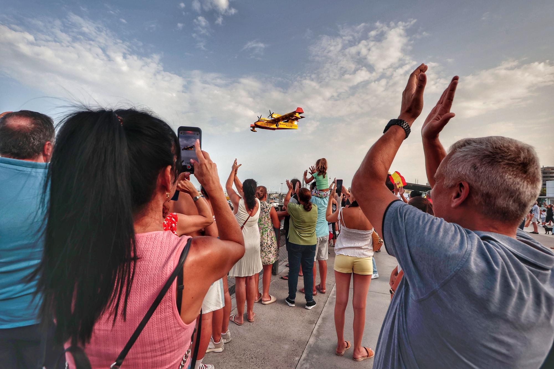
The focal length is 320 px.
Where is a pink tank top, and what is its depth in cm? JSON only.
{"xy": [141, 296], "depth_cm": 94.4}
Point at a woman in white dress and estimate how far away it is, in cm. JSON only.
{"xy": [251, 247], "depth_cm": 336.9}
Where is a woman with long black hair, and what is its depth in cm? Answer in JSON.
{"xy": [126, 240], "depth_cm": 91.3}
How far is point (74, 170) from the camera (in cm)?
89.0
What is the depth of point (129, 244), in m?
0.92
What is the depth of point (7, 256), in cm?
145.4
